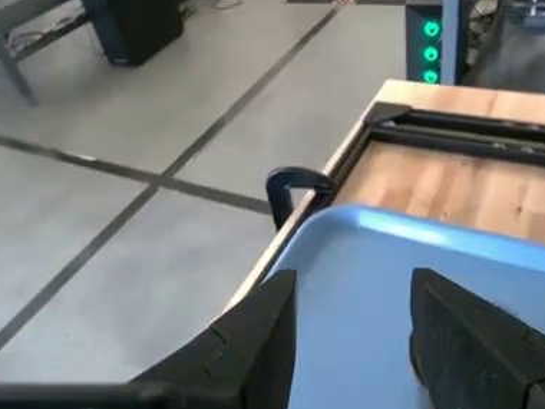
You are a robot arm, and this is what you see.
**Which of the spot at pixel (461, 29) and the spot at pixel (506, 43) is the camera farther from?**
the spot at pixel (506, 43)

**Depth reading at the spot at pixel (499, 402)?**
around 6 centimeters

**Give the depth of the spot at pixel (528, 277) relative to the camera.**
around 47 centimeters

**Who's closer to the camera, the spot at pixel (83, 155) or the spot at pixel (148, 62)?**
the spot at pixel (83, 155)

